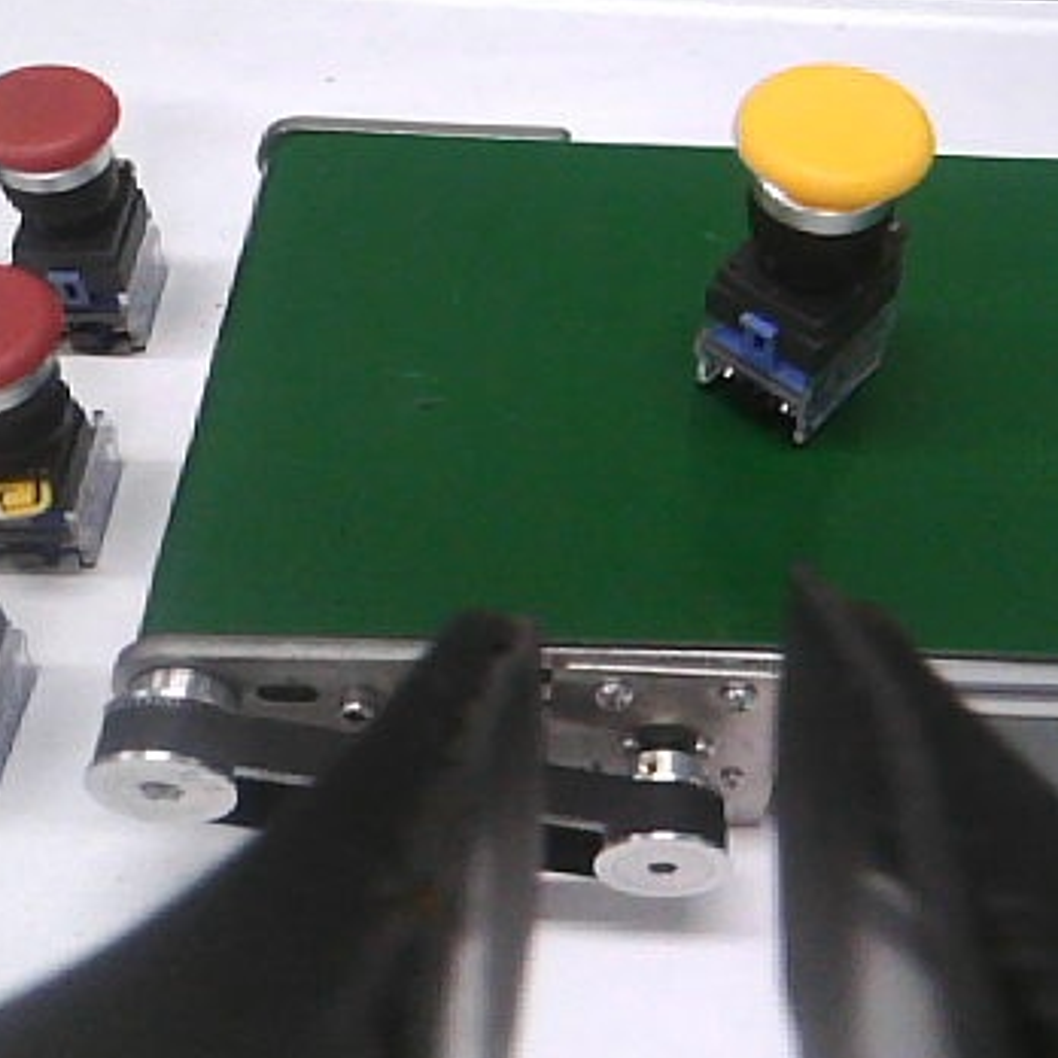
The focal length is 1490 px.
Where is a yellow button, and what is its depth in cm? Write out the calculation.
Pixel: (834, 135)
Edges: (737, 121), (932, 154)
Size in the image = √((932 - 737)² + (154 - 121)²) = 198 px
Real size ≈ 3.7 cm
Depth = focal length · real size / size in the image = 1490 · 3.7 / 198 = 27.8 cm
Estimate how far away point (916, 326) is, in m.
0.35
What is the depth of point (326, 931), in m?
0.07
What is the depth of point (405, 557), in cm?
30.0
